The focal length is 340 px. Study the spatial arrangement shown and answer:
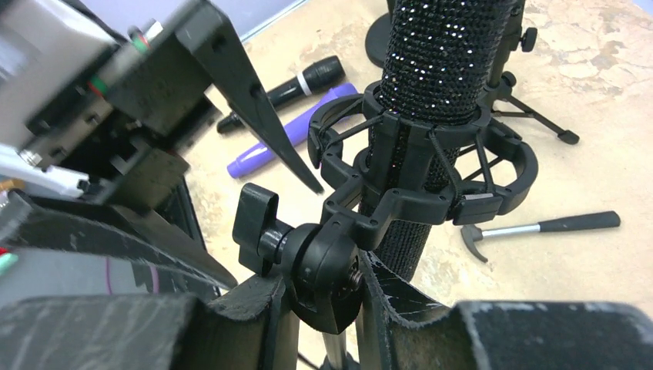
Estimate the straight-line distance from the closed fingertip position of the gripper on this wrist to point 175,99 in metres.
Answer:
0.107

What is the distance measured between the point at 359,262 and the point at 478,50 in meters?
0.089

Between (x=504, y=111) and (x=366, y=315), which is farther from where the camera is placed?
(x=504, y=111)

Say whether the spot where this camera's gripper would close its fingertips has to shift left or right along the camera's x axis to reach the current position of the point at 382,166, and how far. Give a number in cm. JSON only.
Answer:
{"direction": "right", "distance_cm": 2.3}

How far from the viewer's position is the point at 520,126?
44.0 cm

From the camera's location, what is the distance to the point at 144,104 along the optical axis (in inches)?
6.07

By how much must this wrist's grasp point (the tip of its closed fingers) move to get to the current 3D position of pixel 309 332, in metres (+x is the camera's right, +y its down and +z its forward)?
(-0.028, 0.160, 0.287)

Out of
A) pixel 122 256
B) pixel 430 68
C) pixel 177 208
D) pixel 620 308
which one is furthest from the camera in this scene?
pixel 177 208

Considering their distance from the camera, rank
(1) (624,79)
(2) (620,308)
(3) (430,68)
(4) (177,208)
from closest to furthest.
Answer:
(2) (620,308)
(3) (430,68)
(1) (624,79)
(4) (177,208)

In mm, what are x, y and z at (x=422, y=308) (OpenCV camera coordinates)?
(20, 26, 73)

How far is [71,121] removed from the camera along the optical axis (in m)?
0.141

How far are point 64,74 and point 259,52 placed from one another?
1.760ft

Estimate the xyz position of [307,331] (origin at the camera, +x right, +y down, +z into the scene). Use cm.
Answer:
(-3.3, 18.6, 43.6)

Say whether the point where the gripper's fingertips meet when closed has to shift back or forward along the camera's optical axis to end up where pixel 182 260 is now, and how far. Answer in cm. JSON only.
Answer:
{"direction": "forward", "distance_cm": 3.8}

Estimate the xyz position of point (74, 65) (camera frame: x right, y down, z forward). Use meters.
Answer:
(-0.102, -0.049, 0.131)

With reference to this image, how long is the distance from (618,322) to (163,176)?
218 mm

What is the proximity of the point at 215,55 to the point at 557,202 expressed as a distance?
0.415m

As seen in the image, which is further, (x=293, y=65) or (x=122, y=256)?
(x=293, y=65)

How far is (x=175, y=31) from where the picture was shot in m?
0.140

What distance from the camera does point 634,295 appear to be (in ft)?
1.148

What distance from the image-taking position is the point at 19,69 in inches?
4.69

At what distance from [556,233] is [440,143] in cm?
34.2

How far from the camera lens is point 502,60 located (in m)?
0.345

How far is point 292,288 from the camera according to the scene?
94 millimetres

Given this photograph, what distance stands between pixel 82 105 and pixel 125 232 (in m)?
0.063

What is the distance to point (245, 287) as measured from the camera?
90mm

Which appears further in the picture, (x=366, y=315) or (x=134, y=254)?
(x=134, y=254)
